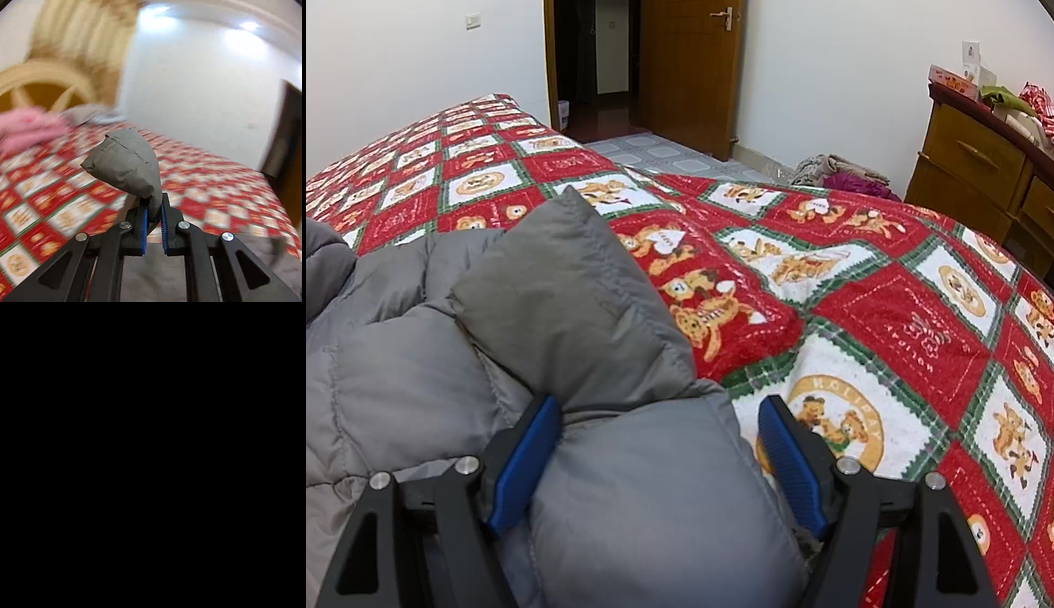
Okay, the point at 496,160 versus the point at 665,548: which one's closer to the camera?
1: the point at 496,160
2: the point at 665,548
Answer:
2
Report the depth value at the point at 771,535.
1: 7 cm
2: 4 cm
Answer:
1
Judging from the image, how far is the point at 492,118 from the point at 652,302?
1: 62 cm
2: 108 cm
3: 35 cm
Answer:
1
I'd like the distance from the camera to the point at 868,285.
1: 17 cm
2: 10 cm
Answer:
1
